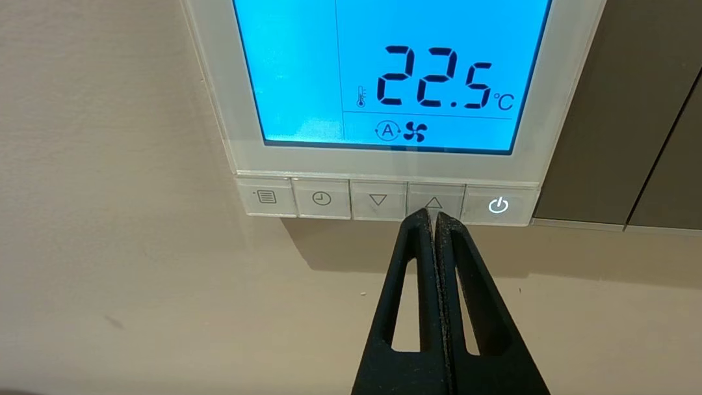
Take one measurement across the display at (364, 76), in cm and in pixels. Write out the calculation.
Real size ≈ 6.5 cm
Opposite edges: (249, 76), (531, 76)
Size in the image = 531 − 249 = 282 px
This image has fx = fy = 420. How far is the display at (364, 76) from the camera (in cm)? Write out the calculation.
Distance = focal length × real size ÷ size in the image = 420 × 6.5 ÷ 282 = 9.7 cm
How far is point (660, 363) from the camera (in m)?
0.22
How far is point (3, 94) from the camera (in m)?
0.12
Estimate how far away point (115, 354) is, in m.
0.23
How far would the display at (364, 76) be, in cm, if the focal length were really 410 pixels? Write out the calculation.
Distance = focal length × real size ÷ size in the image = 410 × 6.5 ÷ 282 = 9.5 cm
